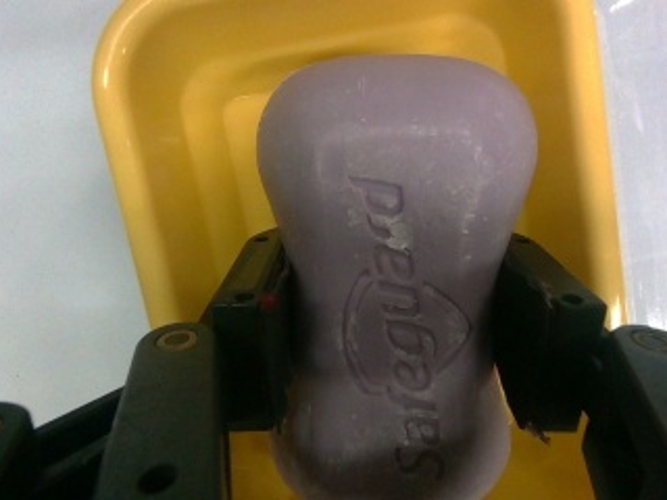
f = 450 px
The image puts pixel (470, 271) at a depth of 0.07 m.
Of pixel (376, 153) and pixel (599, 219), the shallower in depth is pixel (376, 153).
The distance from pixel (315, 271) to pixel (55, 328) is 0.09 m.
Relative to the camera, pixel (382, 282) sits at a depth of 0.07 m.
In the depth comparison of pixel (55, 328) and pixel (274, 263), the closer one is pixel (274, 263).
By my estimate, pixel (315, 271) is 0.07 m from the camera.
The vector from pixel (274, 263) to pixel (376, 153) has a length of 0.03 m.
